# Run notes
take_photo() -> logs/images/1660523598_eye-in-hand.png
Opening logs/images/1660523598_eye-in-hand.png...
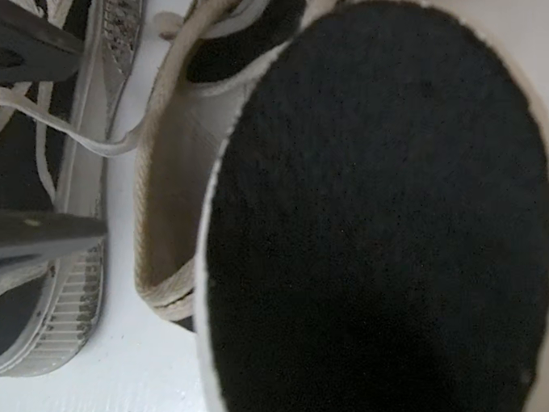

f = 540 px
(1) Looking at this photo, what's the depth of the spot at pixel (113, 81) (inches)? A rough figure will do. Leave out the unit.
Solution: 12
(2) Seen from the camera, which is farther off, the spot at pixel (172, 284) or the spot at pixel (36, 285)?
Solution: spot at pixel (36, 285)
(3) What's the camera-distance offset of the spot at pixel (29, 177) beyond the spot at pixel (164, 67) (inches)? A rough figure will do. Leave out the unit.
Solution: 2
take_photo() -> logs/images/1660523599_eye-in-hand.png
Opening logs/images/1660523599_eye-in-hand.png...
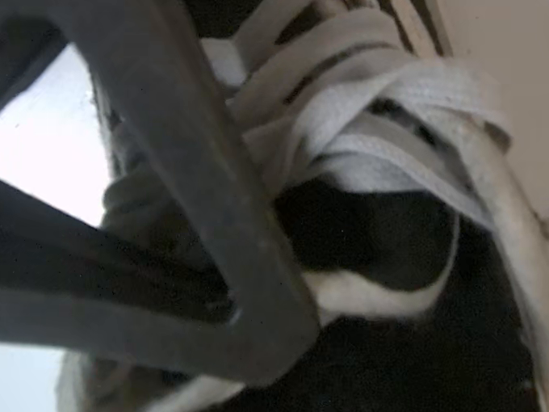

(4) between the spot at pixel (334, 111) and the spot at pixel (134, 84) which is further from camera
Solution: spot at pixel (334, 111)
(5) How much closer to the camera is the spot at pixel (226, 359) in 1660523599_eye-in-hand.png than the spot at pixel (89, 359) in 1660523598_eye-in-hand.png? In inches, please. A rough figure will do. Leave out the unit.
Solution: 9
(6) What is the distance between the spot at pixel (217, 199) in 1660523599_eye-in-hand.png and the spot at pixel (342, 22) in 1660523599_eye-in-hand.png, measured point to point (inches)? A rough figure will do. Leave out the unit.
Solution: 2
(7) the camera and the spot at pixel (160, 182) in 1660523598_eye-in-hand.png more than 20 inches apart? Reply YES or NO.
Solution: NO.
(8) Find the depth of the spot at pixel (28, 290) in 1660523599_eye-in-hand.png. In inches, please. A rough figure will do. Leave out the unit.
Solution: 3
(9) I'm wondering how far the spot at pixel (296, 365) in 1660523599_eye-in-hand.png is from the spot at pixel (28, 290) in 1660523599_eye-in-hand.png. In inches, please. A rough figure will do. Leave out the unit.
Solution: 2
